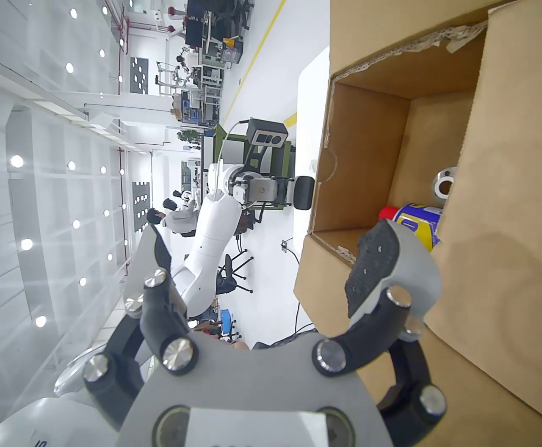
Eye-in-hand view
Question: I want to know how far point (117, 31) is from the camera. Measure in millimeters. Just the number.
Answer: 4783

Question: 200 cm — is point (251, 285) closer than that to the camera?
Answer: No

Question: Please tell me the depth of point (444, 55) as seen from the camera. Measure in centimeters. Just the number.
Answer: 15.5

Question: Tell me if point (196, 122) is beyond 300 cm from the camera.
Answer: Yes

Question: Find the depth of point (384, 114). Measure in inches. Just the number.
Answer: 11.3

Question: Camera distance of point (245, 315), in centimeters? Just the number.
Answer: 359.5

